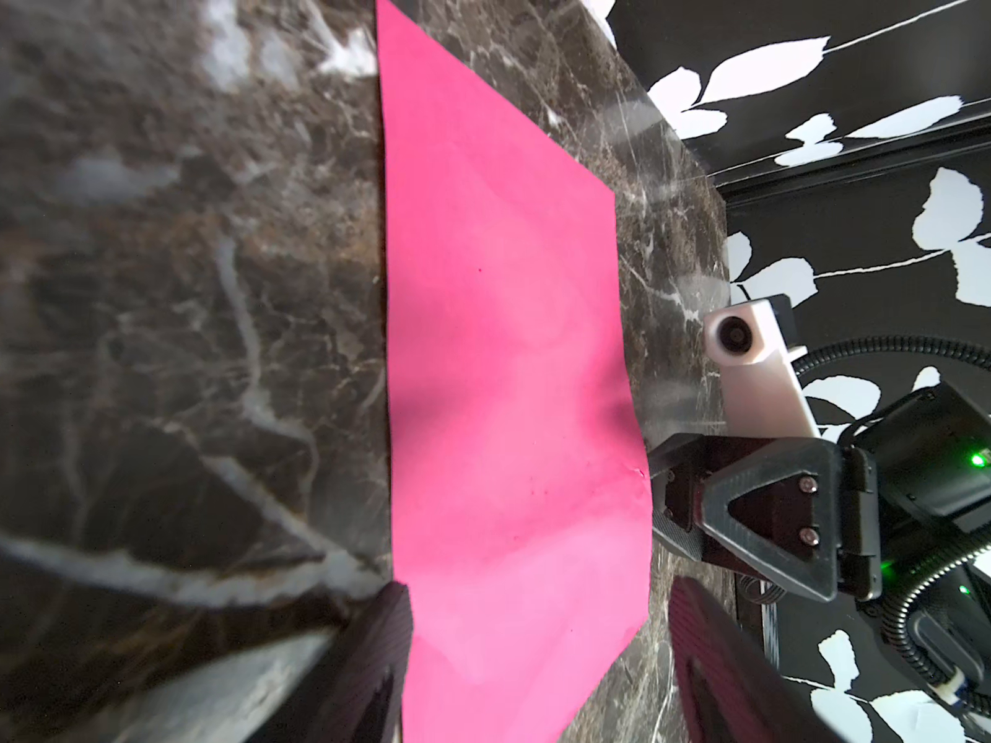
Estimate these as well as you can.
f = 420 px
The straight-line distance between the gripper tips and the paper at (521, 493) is 45 mm.
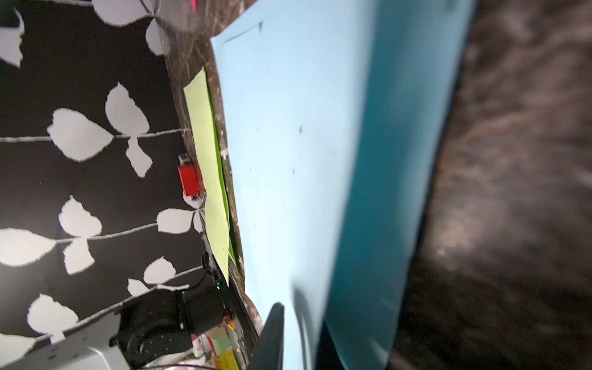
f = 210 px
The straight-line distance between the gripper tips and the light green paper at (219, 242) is 200 mm.
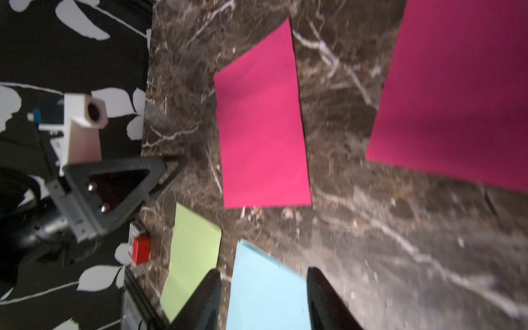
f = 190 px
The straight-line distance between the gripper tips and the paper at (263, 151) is 170 mm.
